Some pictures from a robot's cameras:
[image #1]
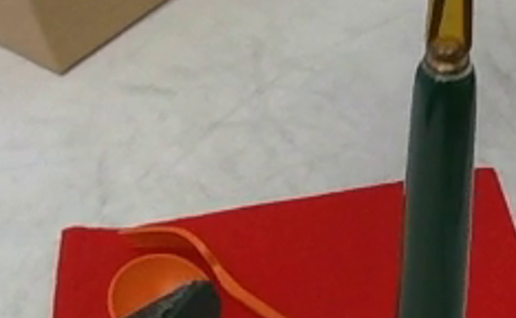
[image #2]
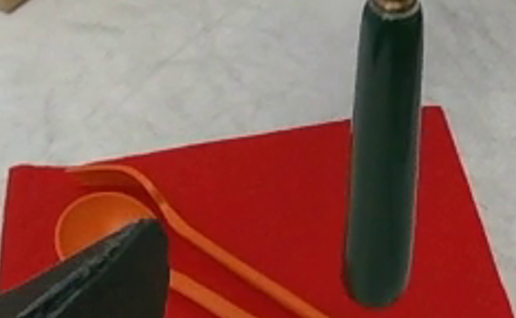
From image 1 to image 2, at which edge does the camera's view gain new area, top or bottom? Bottom.
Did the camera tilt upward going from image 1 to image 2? No.
